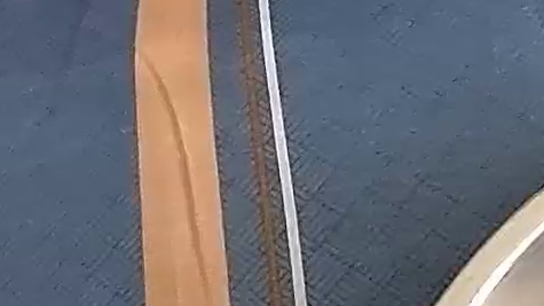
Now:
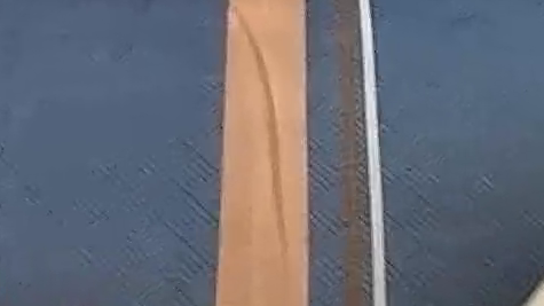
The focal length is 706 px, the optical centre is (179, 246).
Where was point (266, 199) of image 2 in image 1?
[186, 241]
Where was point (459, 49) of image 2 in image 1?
[370, 47]
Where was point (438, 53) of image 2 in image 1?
[347, 56]
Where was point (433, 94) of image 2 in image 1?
[344, 101]
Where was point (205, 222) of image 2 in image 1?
[132, 273]
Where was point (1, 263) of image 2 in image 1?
out of view
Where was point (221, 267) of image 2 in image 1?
out of view
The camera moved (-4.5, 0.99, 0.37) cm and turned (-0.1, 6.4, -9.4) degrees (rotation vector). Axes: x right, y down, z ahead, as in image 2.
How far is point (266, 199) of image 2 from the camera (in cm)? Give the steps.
Match in image 1: (186, 241)
Lens distortion: small
Corrected for the turn = (186, 241) rotated by (0.1, -6.4, 9.4) degrees = (108, 234)
Parallax in x = 108 − 266 = -158 px
Pixels from centre = 108 − 179 = -71 px
Depth = (focal length × move right − pixels from centre × move ahead) ÷ parallax = (706 × (-4.5) − (-71) × 0.37) ÷ (-158) = (-3177 − (-26.27)) ÷ (-158) = -3150.73 ÷ (-158) = 19.9 cm
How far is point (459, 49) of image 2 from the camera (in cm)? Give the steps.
Match in image 1: (370, 47)
Lens distortion: too large to triangulate
Estimated depth ≈ 20.6 cm
